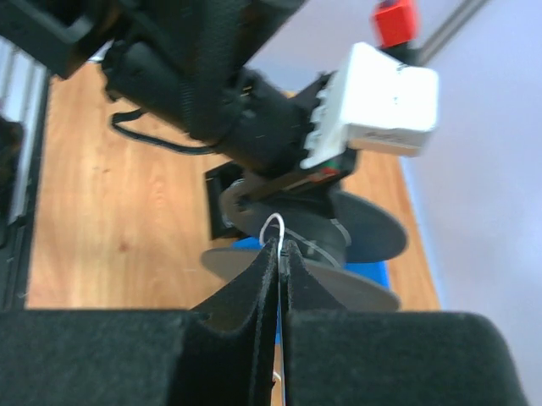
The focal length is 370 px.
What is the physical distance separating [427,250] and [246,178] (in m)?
0.625

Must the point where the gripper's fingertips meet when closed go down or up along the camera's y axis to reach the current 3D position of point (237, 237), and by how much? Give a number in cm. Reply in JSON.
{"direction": "down", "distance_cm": 3.8}

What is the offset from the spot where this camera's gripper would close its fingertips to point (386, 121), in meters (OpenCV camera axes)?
(0.050, -0.057, 0.019)

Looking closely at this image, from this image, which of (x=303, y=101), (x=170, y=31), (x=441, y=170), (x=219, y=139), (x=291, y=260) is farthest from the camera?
(x=441, y=170)

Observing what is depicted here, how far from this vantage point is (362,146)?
187 mm

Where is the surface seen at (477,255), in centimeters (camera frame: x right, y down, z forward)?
(39.2, 9.9, 66.2)

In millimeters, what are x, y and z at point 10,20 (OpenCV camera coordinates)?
(-120, -85, 176)

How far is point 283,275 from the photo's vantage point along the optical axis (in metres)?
0.106

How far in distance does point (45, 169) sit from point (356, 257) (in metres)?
0.485

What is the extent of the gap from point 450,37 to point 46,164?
0.792 m

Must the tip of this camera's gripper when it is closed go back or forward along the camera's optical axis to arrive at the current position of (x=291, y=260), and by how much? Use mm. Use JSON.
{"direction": "back", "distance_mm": 32}

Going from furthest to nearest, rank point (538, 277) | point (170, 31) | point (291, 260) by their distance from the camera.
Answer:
point (538, 277) → point (170, 31) → point (291, 260)

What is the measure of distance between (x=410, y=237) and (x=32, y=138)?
718 millimetres

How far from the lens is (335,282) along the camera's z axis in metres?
0.288

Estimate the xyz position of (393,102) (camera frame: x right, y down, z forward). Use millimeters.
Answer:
(59, -48, 169)

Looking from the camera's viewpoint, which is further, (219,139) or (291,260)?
(219,139)

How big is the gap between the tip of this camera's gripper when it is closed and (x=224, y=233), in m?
0.444

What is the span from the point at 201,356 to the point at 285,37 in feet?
2.581

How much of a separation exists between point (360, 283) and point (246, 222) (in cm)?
11.9

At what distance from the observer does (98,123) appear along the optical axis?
2.088 ft

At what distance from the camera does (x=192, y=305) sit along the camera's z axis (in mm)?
569

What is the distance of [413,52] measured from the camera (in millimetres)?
179

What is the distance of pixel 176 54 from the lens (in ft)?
0.565

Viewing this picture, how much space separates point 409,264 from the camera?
2.427 ft

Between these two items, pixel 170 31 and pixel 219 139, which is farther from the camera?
pixel 219 139

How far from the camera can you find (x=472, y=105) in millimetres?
684

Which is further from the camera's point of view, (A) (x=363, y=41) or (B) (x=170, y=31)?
(A) (x=363, y=41)
